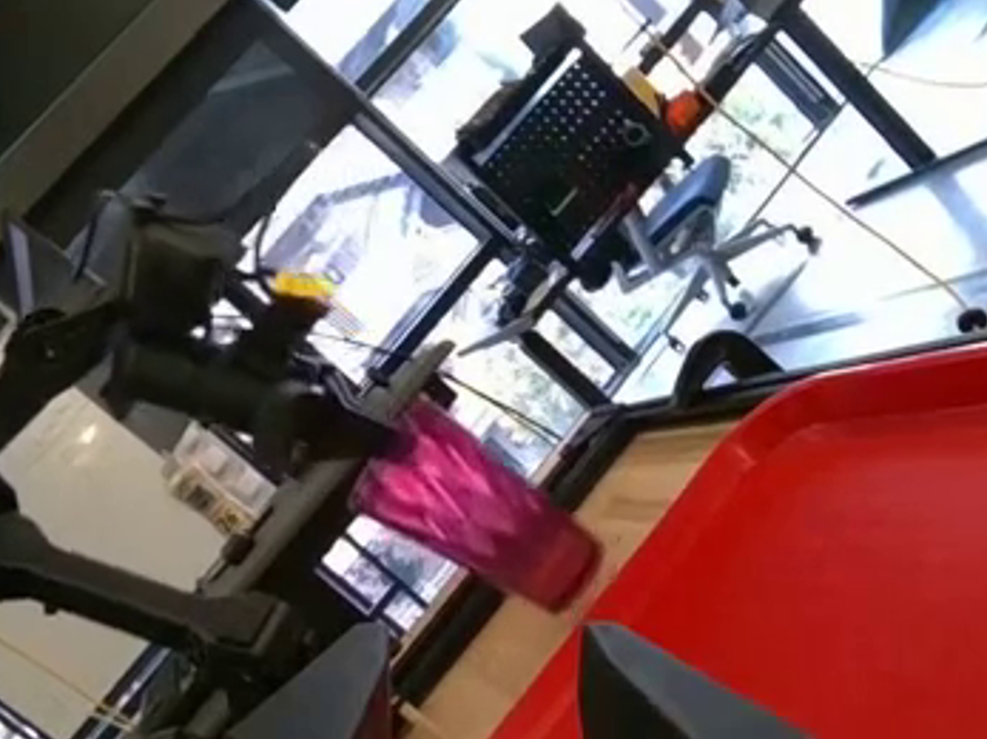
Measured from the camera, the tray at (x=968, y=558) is 372 millimeters away.
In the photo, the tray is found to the right of the gripper.
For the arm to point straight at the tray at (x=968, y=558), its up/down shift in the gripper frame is 96 millimeters down.
